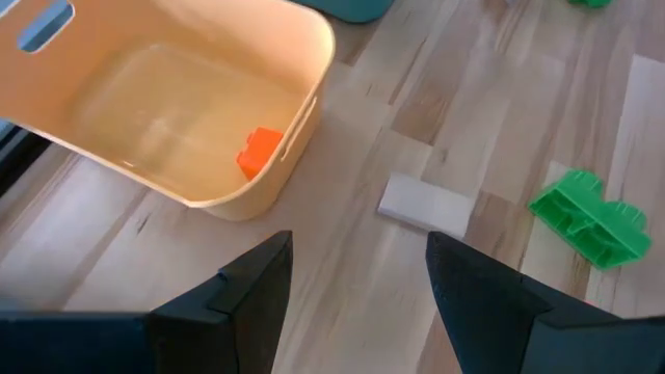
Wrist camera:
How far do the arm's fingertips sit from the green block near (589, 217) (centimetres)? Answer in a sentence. I estimate 18.7 centimeters.
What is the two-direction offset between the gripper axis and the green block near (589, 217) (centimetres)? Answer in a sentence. It's 15.4 centimeters to the right and 3.5 centimeters down in the gripper's frame.
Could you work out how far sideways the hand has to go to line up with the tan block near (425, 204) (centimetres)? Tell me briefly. Probably 5.2 centimeters to the right.
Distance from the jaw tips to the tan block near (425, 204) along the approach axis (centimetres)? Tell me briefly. 12.0 centimeters from the fingertips.
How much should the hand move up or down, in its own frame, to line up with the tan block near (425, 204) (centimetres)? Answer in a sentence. The TCP, moving up or down in the tool frame to center on the tan block near (425, 204), needs to go 3.3 centimeters down.
